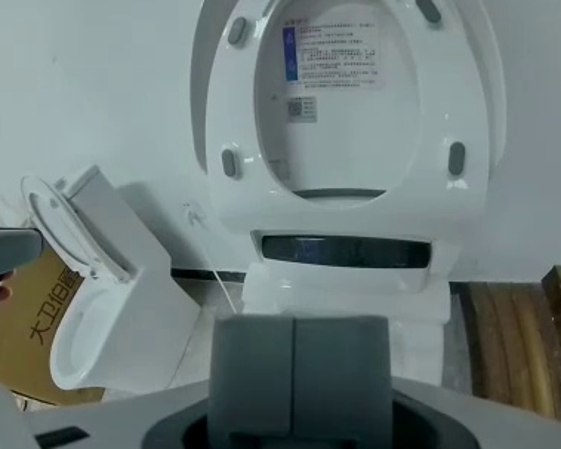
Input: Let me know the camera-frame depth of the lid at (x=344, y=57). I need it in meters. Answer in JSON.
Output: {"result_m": 0.276}
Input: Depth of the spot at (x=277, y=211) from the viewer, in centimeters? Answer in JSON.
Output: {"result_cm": 33.4}
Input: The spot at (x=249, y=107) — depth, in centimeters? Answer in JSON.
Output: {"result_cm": 29.0}
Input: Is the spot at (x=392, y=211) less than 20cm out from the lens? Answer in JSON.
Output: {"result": false}
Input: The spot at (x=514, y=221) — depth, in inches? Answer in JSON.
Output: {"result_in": 16.4}
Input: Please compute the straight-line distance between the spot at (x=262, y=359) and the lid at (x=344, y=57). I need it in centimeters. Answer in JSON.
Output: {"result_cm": 36.1}
